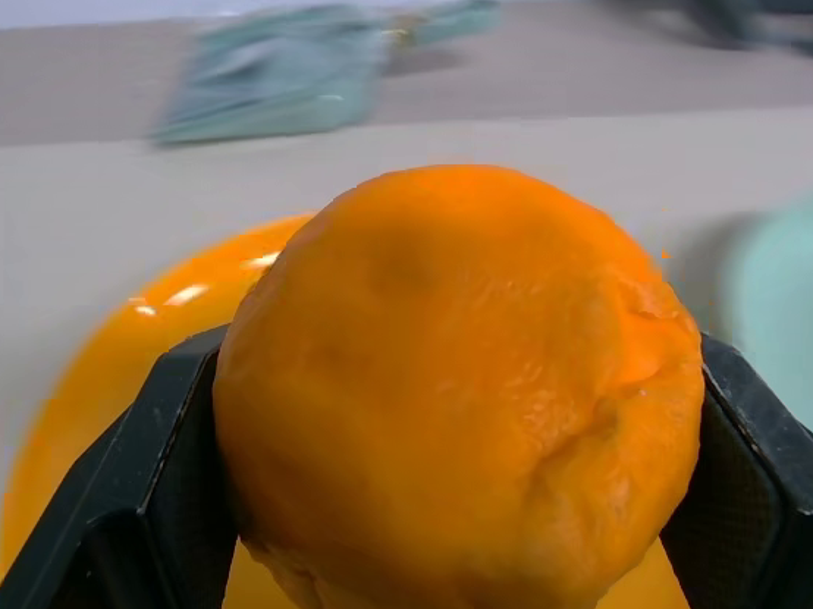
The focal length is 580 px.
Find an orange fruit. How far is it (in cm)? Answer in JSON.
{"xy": [461, 399], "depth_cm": 5.8}
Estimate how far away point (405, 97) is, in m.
0.327
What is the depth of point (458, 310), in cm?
6.2
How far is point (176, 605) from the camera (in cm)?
6.3
